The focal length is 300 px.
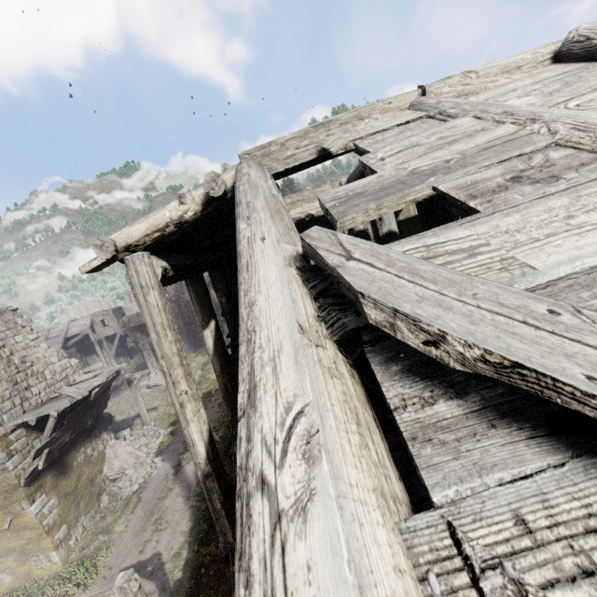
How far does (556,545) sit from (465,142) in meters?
2.88

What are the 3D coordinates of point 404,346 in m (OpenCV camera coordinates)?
(0.42, 0.19, 1.19)

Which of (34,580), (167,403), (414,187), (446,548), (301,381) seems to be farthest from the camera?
(167,403)

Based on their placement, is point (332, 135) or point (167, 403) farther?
point (167, 403)

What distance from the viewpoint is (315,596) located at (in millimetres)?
621

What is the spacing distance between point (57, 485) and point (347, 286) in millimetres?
18170

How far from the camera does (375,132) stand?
364cm

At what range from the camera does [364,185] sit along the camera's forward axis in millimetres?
2615

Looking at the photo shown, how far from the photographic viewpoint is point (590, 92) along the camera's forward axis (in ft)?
8.69

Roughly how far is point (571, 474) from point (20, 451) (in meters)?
17.5

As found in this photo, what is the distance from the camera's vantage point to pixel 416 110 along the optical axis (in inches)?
151

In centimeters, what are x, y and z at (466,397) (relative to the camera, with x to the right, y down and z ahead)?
(55, 32, 97)

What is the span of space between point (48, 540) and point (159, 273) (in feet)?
48.7

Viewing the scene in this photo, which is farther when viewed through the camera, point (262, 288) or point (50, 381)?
point (50, 381)

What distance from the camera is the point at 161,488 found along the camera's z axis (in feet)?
48.6

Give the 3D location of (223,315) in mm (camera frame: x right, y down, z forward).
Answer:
(-2309, 531, 9180)

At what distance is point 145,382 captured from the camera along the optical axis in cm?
2877

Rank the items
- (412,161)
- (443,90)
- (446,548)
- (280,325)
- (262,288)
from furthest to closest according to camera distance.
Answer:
(443,90)
(412,161)
(262,288)
(280,325)
(446,548)

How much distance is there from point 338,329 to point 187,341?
1378 inches

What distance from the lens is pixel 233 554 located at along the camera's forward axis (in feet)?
16.6

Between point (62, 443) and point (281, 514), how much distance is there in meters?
17.7

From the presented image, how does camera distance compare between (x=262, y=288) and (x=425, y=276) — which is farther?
(x=262, y=288)

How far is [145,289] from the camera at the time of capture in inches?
178
